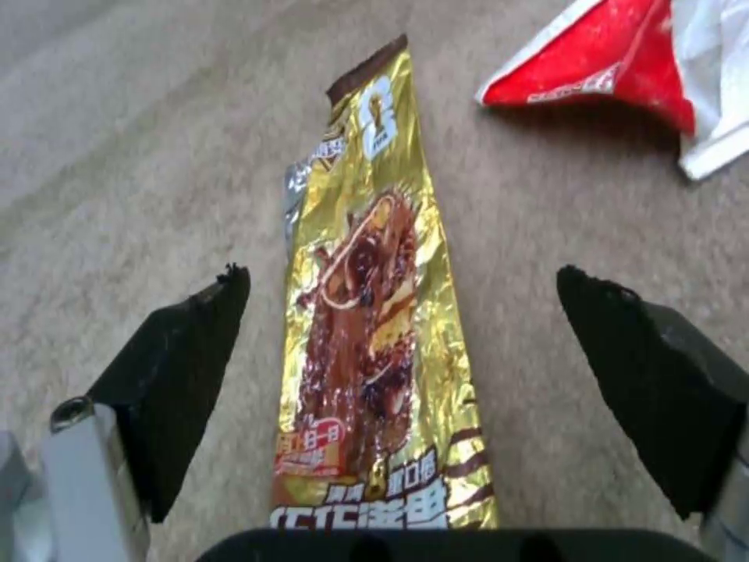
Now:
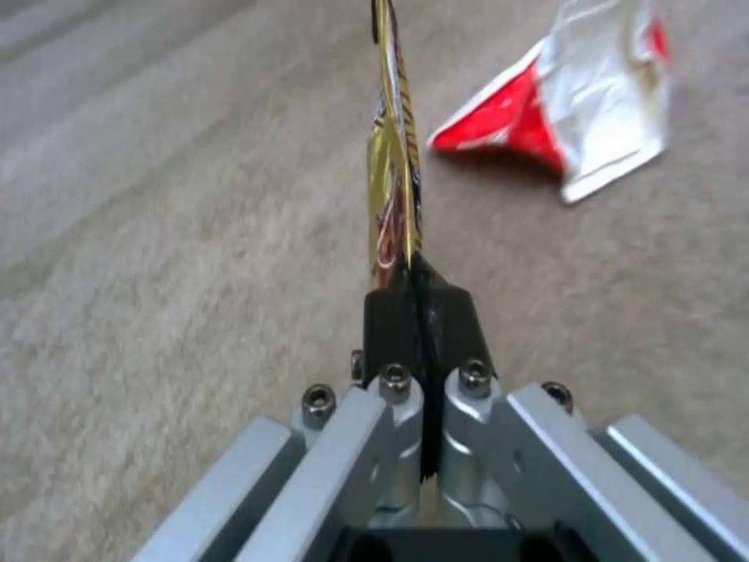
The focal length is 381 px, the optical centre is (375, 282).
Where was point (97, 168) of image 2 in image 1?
[48, 132]
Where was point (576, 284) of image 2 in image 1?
[713, 301]
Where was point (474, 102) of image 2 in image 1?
[539, 40]
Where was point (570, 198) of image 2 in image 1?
[696, 172]
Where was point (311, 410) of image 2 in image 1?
on the gripper
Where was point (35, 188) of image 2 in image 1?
out of view
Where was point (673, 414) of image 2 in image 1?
out of view
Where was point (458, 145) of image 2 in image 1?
[527, 98]
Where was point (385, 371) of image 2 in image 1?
on the gripper
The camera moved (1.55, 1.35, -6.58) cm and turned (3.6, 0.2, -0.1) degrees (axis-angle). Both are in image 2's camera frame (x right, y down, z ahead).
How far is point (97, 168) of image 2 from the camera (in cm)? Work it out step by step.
Same point in image 1: (48, 132)
Lens distortion: small, but non-square pixels can throw off triangulation
Estimated depth ≈ 33.9 cm
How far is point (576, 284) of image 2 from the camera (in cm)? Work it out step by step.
Same point in image 1: (713, 301)
Lens distortion: small
With the camera's turn undone = (713, 301) rotated by (-3.6, -0.2, 0.1) degrees = (712, 326)
Shift in x = 712 - 576 = 136 px
Pixels from centre = 712 - 375 = 337 px
Depth = (focal length · move right - pixels from centre · move ahead) / shift = (381 · 1.55 - 337 · (-6.58)) / 136 = (590.55 - (-2217.46)) / 136 = 2808.01 / 136 = 20.6 cm
